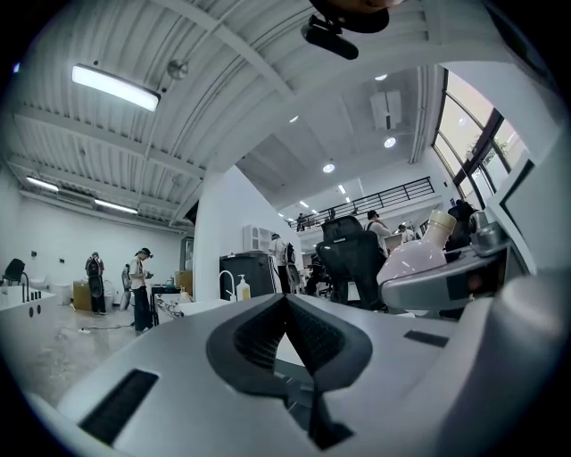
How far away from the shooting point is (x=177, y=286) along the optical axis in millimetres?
2017

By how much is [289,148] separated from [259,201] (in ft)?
10.158

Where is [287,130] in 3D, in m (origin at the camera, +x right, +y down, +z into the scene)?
(0.108, -3.803, 4.537)

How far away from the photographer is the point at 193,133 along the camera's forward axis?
1410 millimetres

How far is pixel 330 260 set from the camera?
3.694 feet

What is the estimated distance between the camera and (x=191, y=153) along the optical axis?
1.717 metres

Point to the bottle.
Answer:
[414,261]

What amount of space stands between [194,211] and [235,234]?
1.310 metres

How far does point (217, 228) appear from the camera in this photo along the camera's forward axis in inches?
68.52

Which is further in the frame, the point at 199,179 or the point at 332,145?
the point at 332,145

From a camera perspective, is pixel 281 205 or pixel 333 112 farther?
pixel 281 205

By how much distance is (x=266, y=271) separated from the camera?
5.280 feet

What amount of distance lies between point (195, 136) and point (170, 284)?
8.747 ft

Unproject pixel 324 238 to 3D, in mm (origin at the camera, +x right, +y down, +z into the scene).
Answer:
(354, 89, 1181)

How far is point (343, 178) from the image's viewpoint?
617.0cm

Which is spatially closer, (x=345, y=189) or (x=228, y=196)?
(x=228, y=196)

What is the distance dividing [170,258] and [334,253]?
4778mm

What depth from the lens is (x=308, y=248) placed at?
6.476m
